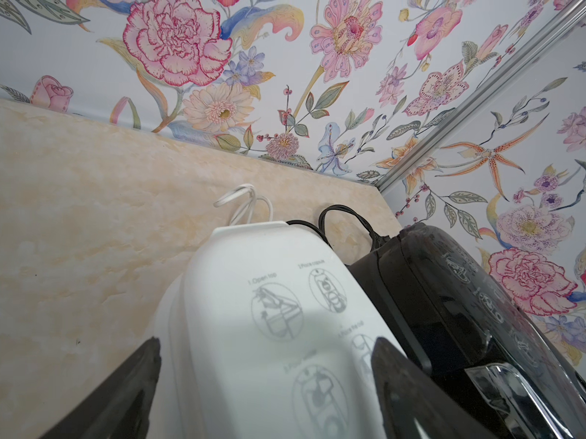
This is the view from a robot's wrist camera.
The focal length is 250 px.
Q1. Tell me how the hand must move, in its own frame, to be at the white coffee machine @ (262, 297). (in inches) Reply in plain English.
A1. Should be 0.1 inches left, 0.5 inches up and 0.6 inches forward.

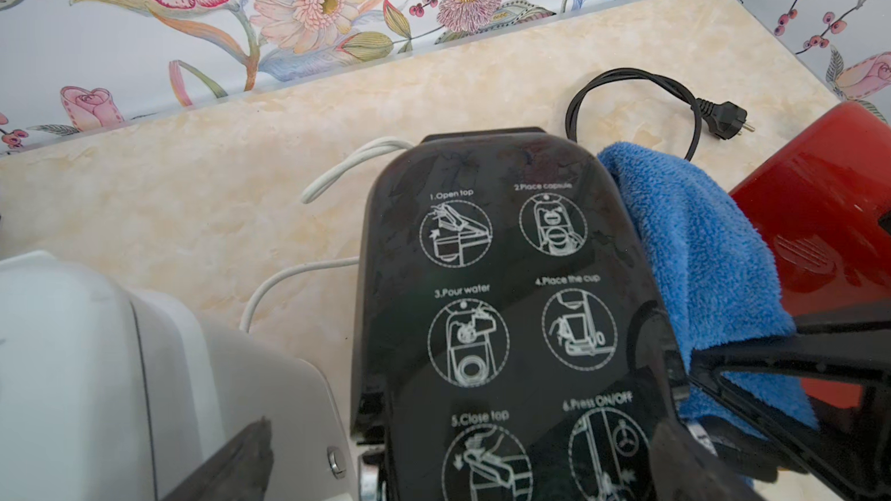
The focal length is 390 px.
Q2. Tell me how the hand must move, in its own frame, to be at the white coffee machine @ (36, 368). (in inches) Reply in plain English.
A2. Should be 4.5 inches left, 0.4 inches up and 0.5 inches forward.

